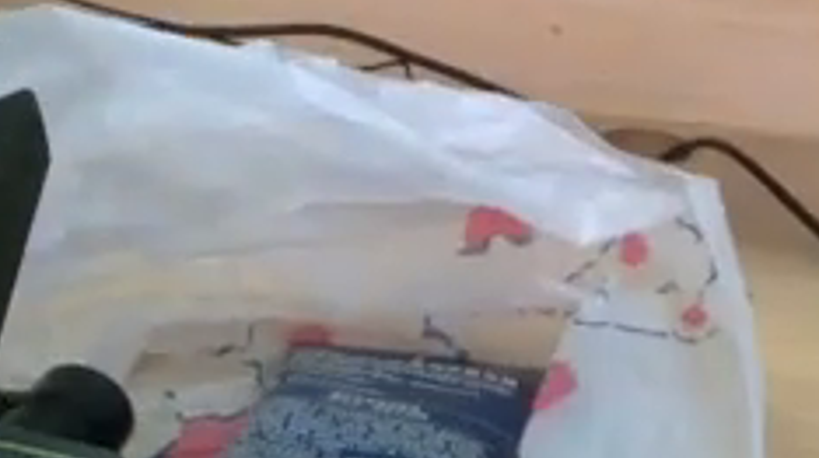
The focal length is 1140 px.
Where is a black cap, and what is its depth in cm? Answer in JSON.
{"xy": [78, 410], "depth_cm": 31.0}
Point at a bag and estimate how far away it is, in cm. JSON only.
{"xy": [295, 201], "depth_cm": 36.9}
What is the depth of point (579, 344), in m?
0.31
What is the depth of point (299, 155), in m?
0.36
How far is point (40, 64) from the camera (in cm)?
31.5
